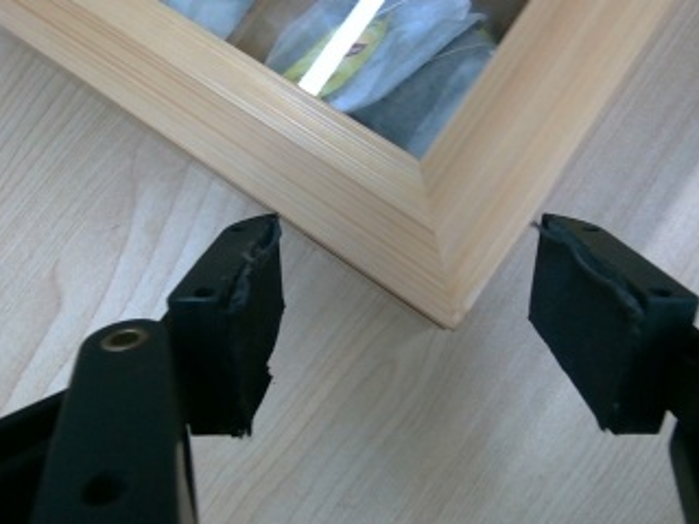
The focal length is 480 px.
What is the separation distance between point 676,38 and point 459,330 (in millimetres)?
140

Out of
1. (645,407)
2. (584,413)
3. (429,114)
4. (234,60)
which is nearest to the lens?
(645,407)

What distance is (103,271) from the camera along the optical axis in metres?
0.193

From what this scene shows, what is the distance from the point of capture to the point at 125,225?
19.4 centimetres

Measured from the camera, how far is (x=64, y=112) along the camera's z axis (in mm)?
204

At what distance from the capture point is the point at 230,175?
96mm

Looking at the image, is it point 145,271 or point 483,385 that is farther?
point 145,271

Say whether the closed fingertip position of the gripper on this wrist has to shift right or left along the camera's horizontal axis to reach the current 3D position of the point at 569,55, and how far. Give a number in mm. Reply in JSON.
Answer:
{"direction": "right", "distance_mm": 28}

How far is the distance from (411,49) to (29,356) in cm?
18.4

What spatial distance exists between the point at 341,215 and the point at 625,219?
0.128m

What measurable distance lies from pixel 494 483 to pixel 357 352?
6.6cm

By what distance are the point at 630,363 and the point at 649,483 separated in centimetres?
11.6

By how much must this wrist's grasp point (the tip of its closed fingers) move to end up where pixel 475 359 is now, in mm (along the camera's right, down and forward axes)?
(29, 33, 58)

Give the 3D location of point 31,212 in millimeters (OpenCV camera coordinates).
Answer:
(-130, -20, 200)

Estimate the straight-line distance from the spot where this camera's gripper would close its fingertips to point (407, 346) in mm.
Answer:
68

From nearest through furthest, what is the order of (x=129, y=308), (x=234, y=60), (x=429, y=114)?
(x=234, y=60)
(x=429, y=114)
(x=129, y=308)

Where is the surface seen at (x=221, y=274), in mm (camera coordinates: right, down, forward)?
(-22, 2, 84)

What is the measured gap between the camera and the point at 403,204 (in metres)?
0.090

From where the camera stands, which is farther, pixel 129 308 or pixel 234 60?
pixel 129 308

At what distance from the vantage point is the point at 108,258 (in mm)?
193

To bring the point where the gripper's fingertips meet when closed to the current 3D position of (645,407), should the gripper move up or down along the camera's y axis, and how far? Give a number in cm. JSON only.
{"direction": "down", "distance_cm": 2.2}

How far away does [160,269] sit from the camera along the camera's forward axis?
0.189 metres

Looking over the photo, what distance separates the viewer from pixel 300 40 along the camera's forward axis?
5.08 inches

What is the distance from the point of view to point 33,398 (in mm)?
190

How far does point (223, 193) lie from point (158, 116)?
0.090 m

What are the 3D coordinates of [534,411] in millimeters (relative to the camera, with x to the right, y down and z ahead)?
(65, 53, 164)

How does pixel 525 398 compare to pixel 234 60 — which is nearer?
pixel 234 60
